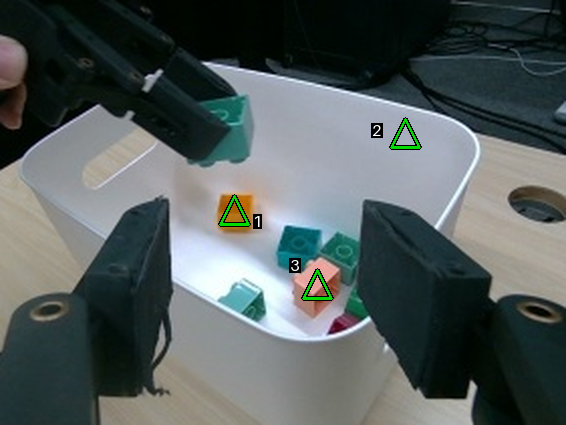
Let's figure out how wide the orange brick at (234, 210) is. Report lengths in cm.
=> 3.2 cm
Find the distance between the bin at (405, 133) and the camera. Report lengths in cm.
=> 28.4 cm
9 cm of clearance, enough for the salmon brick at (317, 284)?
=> yep
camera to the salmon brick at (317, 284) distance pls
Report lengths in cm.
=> 32.4 cm
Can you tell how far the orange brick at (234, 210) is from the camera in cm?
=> 40.8 cm
